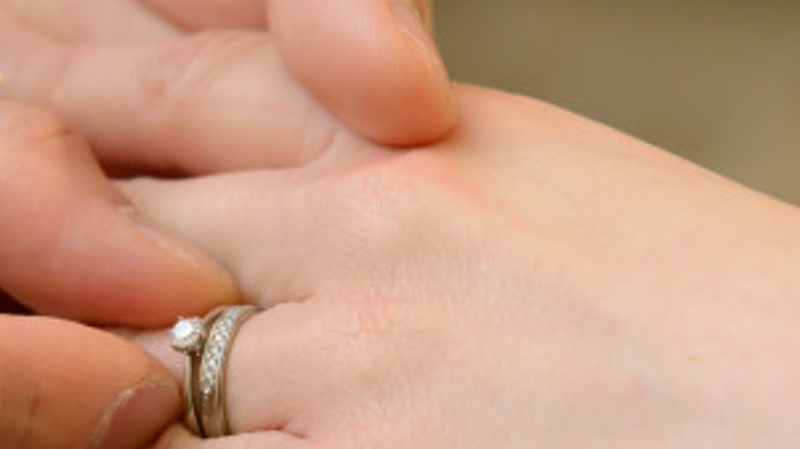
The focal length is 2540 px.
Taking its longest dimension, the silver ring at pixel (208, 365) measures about 1.8 cm.
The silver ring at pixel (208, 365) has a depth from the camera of 35.6 cm.
